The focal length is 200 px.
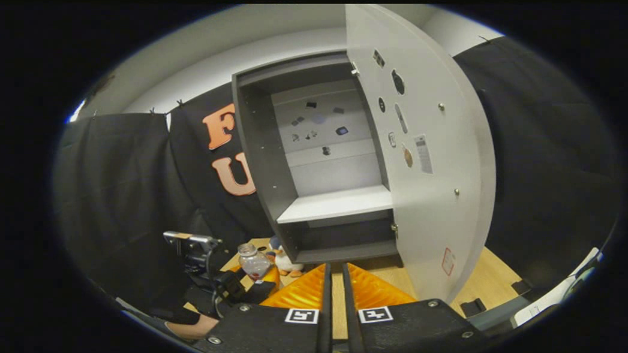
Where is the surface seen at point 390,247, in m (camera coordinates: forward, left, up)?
(0.609, -0.279, -0.295)

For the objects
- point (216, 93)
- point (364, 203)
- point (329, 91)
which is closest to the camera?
point (364, 203)

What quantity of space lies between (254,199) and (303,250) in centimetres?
47.8

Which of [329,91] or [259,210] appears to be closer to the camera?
[329,91]

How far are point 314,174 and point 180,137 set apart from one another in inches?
37.61

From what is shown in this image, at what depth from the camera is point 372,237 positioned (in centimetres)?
71.9

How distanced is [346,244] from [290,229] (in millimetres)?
241

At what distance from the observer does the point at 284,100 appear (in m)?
0.800

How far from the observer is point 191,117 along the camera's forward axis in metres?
1.020

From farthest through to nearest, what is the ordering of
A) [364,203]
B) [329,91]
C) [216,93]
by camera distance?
[216,93] > [329,91] > [364,203]

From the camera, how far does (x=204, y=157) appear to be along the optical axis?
104.5 centimetres

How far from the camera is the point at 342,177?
0.851 m

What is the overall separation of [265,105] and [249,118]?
0.196 meters

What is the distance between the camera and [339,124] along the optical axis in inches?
31.47

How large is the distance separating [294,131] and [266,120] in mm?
169

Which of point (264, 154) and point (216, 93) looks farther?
point (216, 93)

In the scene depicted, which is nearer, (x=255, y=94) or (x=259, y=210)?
(x=255, y=94)

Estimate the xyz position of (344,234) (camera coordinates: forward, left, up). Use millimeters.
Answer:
(816, -136, -295)

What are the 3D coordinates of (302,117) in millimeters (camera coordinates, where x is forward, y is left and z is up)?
(810, 54, 300)

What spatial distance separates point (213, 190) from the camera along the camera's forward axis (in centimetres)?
107.5

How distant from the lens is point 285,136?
83.8 cm

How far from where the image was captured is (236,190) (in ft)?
3.440

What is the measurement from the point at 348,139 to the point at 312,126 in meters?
0.171
